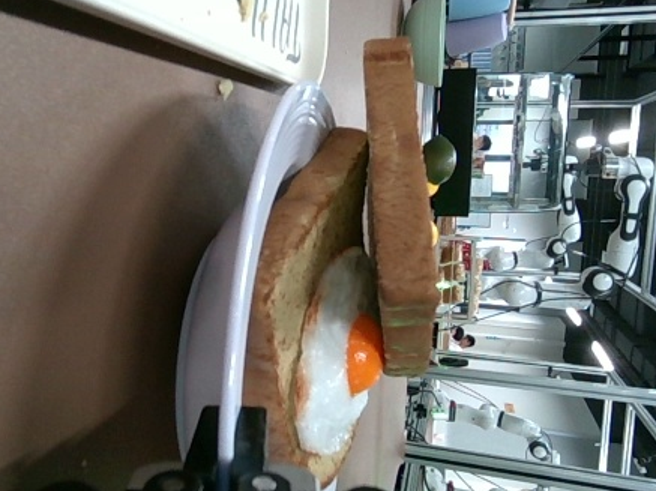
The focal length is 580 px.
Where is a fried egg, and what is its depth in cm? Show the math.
Location: (332, 362)
Endpoints: (327, 455), (357, 247)
Apparent size = sqrt((357 - 327)^2 + (455 - 247)^2) = 210 px
Real size: about 8.2 cm
Distance = focal length * real size / apparent size = 580 * 8.2 / 210 = 22.6 cm
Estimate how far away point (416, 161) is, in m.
0.21
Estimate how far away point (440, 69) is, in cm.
83.1
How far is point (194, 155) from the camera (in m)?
0.20
